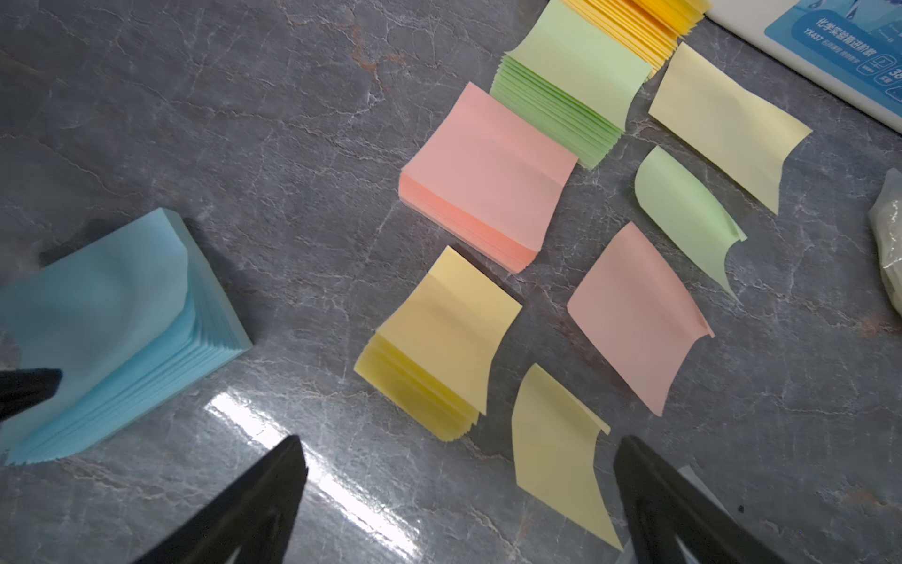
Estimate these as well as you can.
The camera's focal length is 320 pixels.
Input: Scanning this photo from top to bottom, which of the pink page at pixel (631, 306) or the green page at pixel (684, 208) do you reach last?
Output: the pink page
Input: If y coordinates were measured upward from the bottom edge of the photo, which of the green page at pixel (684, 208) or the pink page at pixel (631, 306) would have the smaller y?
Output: the pink page
